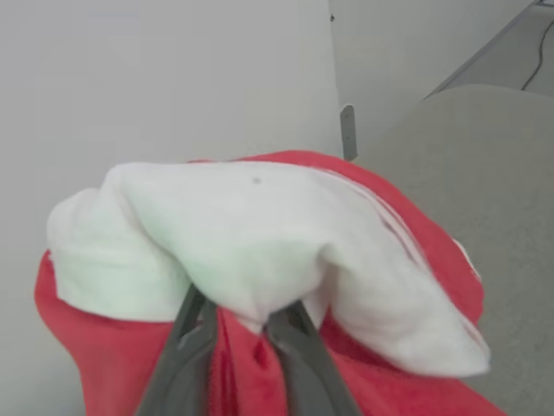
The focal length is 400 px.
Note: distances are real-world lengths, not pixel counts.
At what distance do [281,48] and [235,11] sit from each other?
94mm

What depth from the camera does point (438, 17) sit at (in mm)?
878

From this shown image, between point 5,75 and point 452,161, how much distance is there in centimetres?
50.5

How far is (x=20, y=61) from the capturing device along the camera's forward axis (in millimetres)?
326

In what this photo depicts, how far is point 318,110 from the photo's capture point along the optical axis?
2.140 feet

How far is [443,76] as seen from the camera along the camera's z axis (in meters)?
1.016

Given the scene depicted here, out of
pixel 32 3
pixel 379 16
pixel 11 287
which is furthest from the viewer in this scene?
pixel 379 16

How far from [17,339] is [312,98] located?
1.694ft

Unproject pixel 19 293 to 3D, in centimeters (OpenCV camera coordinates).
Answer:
(-28.2, 9.4, 41.1)

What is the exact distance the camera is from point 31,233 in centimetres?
39.4

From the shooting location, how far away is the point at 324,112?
66.4 centimetres

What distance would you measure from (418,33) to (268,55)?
47.4 centimetres

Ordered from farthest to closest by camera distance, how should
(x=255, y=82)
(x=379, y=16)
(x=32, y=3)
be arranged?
(x=379, y=16)
(x=255, y=82)
(x=32, y=3)

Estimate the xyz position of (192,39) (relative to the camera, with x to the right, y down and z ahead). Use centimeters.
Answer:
(-9.3, -18.6, 43.8)

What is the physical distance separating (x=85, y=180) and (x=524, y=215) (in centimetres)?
47.6

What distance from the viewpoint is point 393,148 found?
22.43 inches

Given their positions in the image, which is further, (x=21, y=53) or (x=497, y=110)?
(x=497, y=110)

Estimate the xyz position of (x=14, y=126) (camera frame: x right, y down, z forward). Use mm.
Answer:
(-239, -74, 343)

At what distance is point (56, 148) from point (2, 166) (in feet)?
0.170

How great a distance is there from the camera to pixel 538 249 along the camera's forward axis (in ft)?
1.373

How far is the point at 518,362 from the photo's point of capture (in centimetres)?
34.4

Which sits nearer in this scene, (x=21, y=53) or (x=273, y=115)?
(x=21, y=53)

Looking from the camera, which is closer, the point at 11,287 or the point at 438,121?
the point at 11,287
